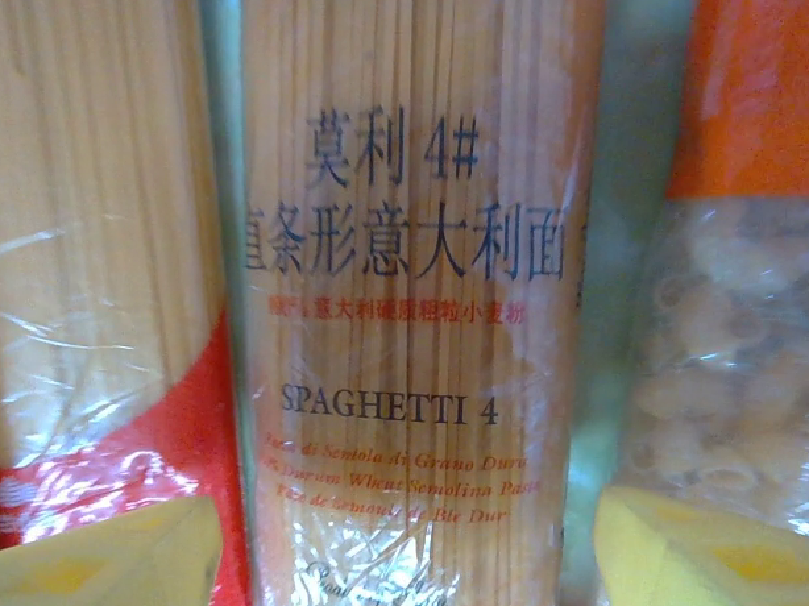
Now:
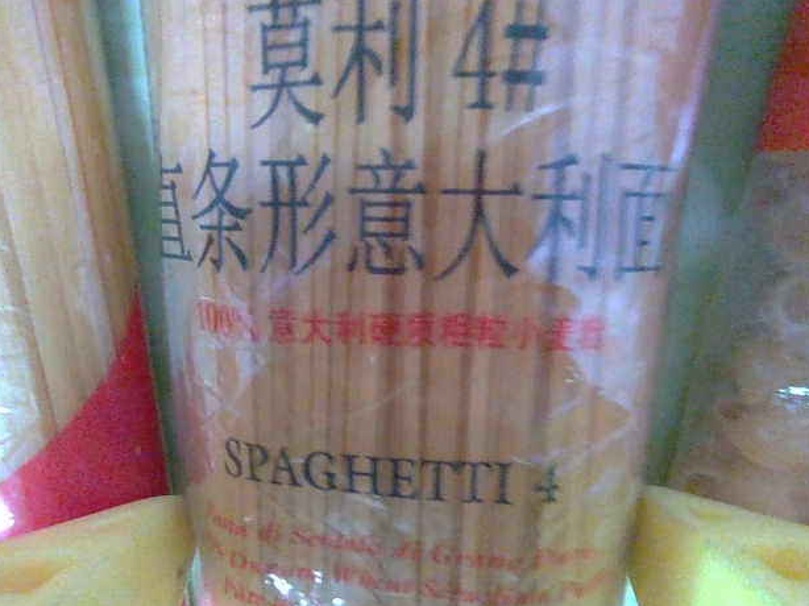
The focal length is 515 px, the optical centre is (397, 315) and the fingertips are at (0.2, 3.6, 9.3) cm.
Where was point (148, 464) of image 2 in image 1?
[225, 416]
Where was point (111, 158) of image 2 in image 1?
[214, 207]
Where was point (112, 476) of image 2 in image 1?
[203, 421]
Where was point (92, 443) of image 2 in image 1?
[193, 398]
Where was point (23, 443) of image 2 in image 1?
[151, 392]
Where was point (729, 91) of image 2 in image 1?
[639, 167]
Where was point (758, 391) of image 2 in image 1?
[659, 364]
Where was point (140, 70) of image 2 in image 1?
[238, 154]
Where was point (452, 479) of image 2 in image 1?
[428, 407]
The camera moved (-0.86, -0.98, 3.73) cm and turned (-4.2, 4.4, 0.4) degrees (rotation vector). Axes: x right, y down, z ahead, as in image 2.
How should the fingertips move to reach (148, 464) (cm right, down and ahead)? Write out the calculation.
In image 1: (225, 416)
Lens distortion: small
With the camera's turn undone = (225, 416) rotated by (4.2, -4.4, -0.4) degrees = (183, 381)
Parallax in y = 381 - 464 = -83 px
Pixels from centre = 381 - 315 = 66 px
Depth = (focal length * move down - pixels from centre * move ahead) / parallax = (515 * (-0.98) - 66 * 3.73) / (-83) = (-504.7 - 246.18) / (-83) = -750.88 / (-83) = 9.0 cm
Right of the camera = (x - centre x) * depth / focal length = (148 - 397) * 9.0 / 515 = -4.4 cm
Down from the camera = (y - centre y) * depth / focal length = (464 - 315) * 9.0 / 515 = 2.6 cm
Offset = (right, down, depth) - fingertips = (-4.4, 2.6, 9.0) - (0.2, 3.6, 9.3) = (-4.6, -1.0, -0.3) cm
Is that point where the fingertips would close? maybe
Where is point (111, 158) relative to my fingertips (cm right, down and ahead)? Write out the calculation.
In image 1: (214, 207)
Lens distortion: small
With the camera's turn undone = (214, 207) rotated by (4.2, -4.4, -0.4) degrees = (163, 164)
Parallax in x = 163 - 111 = 52 px
Pixels from centre = 163 - 397 = -234 px
Depth = (focal length * move right - pixels from centre * move ahead) / parallax = (515 * (-0.86) - (-234) * 3.73) / 52 = (-442.9 - (-872.82)) / 52 = 429.92 / 52 = 8.3 cm
Right of the camera = (x - centre x) * depth / focal length = (111 - 397) * 8.3 / 515 = -4.6 cm
Down from the camera = (y - centre y) * depth / focal length = (158 - 315) * 8.3 / 515 = -2.5 cm
Offset = (right, down, depth) - fingertips = (-4.6, -2.5, 8.3) - (0.2, 3.6, 9.3) = (-4.8, -6.1, -1.0) cm
Is that point where the fingertips would close? no
